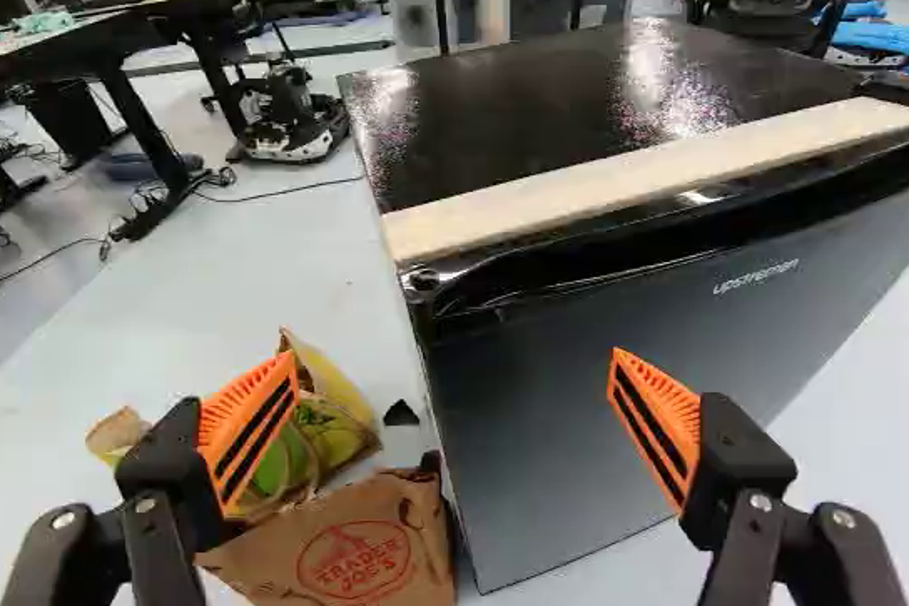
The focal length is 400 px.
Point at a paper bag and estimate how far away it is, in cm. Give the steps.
Location: (353, 560)
Opposite edges: (231, 586), (447, 532)
Apparent span = √((447 - 231)² + (586 - 532)²) = 223 px
Actual span ≈ 32.8 cm
Depth = focal length · actual span / apparent span = 400 · 32.8 / 223 = 58.8 cm
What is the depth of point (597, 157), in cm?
27.2
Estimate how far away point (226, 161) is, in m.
2.18
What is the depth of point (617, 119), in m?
0.31
